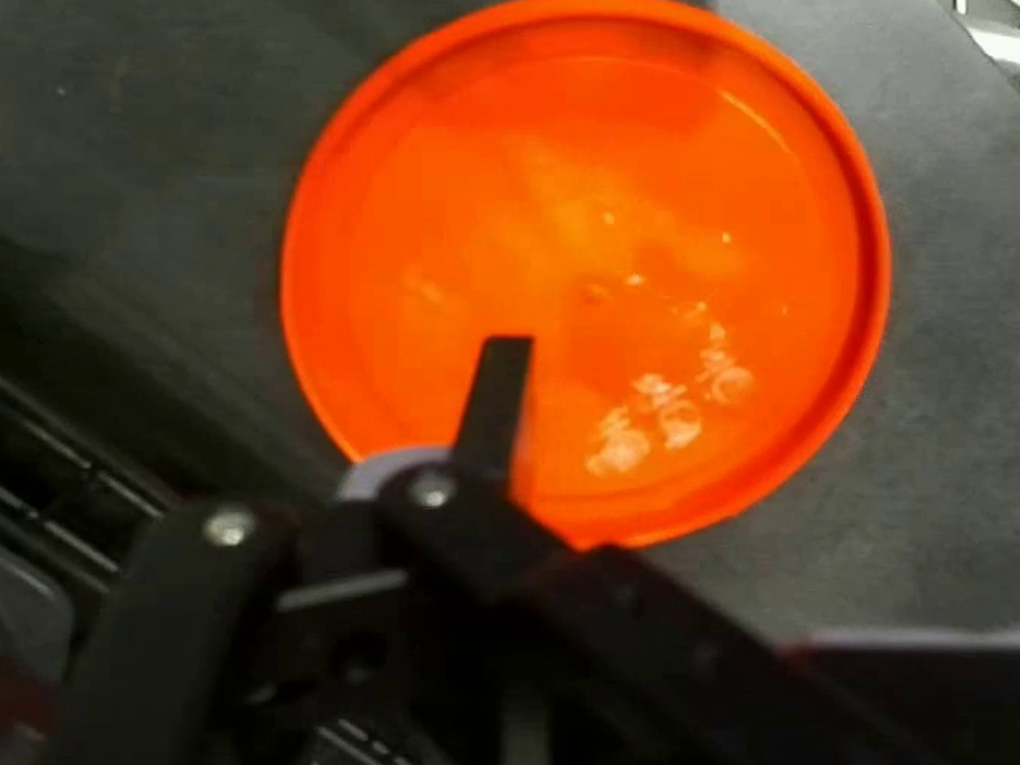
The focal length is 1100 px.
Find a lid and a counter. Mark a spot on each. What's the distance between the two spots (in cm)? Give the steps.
Lid: pixel (594, 172), depth ≈ 27.7 cm
Counter: pixel (173, 65), depth ≈ 25.8 cm
Gap in the image plane ≈ 10.0 cm
Depth gap = 27.7 - 25.8 = 1.9 cm
Distance = √(gap in the image plane² + depth gap²) = √(10.0² + 1.9²) = 10.2 cm
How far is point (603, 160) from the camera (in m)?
0.276
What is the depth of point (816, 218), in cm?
28.8
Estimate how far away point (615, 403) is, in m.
0.306
